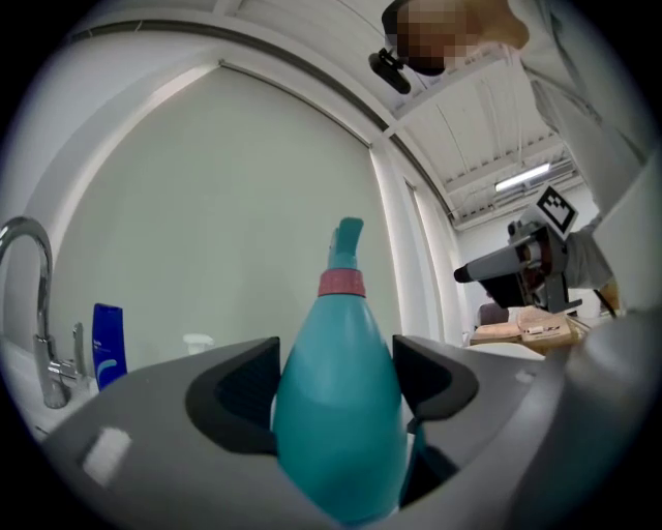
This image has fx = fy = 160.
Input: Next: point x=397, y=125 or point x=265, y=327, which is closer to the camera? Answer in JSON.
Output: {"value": "point x=265, y=327"}
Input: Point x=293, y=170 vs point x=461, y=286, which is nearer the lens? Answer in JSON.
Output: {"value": "point x=293, y=170"}
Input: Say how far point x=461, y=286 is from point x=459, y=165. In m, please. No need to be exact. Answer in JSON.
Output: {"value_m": 1.8}
